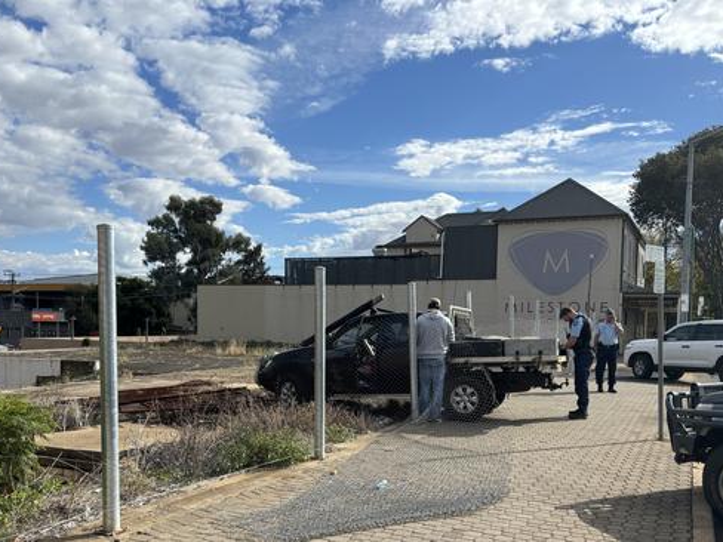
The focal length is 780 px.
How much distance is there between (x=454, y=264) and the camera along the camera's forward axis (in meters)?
43.6

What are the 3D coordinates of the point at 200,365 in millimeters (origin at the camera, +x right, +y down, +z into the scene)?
(-5944, 3481, 29034)

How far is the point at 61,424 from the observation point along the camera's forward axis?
10468 millimetres

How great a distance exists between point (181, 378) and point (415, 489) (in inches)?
601

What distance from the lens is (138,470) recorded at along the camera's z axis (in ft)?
23.5

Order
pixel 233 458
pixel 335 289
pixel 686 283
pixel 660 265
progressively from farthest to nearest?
pixel 335 289
pixel 686 283
pixel 660 265
pixel 233 458

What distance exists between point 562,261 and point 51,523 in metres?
35.8

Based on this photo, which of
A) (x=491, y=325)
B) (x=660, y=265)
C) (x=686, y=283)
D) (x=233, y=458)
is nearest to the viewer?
(x=233, y=458)

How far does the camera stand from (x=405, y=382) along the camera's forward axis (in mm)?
11629

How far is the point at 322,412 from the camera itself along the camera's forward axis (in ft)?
26.9

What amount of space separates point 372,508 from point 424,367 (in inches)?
197

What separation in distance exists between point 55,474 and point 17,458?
4.02ft

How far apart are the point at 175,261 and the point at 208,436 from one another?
212 ft

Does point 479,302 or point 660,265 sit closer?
point 660,265

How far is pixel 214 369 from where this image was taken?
2608 centimetres

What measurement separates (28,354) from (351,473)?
34.5 m

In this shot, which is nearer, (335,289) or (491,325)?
(491,325)

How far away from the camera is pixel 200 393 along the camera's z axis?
13.8 m

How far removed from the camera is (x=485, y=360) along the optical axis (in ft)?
36.8

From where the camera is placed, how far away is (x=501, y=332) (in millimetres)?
31640

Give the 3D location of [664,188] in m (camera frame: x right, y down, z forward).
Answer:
(16.07, -4.36, 41.50)

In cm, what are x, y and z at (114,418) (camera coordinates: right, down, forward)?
(-170, 102, 542)

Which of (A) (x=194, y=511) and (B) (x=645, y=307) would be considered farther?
(B) (x=645, y=307)
